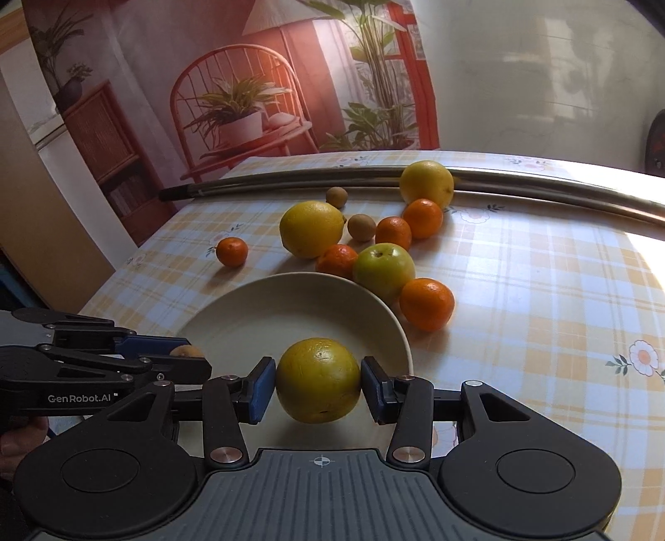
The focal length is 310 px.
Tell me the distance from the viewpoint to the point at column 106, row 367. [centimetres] 13.5 cm.
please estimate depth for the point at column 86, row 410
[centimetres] 11.0 cm.
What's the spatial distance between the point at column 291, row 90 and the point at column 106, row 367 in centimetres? 97.7 cm.
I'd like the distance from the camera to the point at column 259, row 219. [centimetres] 41.2 cm.
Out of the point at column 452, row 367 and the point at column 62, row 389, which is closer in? The point at column 62, row 389.
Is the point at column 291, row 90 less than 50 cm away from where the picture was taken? No.
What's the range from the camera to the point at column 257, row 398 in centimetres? 10.1 cm.
